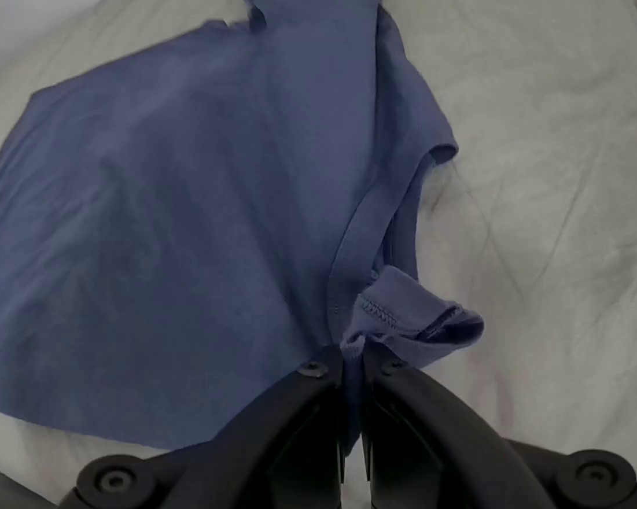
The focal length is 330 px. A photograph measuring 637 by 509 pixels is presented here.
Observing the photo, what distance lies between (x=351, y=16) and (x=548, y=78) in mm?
170

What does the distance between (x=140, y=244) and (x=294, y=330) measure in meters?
0.127

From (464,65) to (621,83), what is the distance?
13.7 cm

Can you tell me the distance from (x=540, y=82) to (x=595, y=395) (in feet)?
0.679

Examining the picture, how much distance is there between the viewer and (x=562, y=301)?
13.2 centimetres

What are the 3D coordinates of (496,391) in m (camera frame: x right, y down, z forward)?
(0.079, 0.067, 0.130)

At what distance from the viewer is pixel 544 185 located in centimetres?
15.3

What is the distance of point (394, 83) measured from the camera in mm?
192

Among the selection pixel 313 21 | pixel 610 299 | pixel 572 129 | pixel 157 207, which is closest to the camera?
pixel 610 299

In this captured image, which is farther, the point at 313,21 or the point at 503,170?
the point at 313,21

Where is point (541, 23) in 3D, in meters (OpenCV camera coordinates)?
(0.195, -0.199, 0.191)

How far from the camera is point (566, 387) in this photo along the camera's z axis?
4.71 inches

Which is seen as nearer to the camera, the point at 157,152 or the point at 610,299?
the point at 610,299

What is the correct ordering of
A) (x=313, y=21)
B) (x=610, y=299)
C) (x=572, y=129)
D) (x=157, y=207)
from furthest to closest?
(x=313, y=21) > (x=157, y=207) > (x=572, y=129) > (x=610, y=299)

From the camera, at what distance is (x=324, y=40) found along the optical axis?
8.77 inches

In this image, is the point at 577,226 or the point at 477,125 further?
the point at 477,125

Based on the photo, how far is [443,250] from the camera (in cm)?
15.8

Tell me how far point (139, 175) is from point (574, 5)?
0.432 metres

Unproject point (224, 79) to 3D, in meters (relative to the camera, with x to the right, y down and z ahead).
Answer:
(-0.083, -0.142, 0.241)

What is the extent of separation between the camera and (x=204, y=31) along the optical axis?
293mm

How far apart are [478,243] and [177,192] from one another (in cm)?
19.2

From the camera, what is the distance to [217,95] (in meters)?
0.235

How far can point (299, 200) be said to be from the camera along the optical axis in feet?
0.626
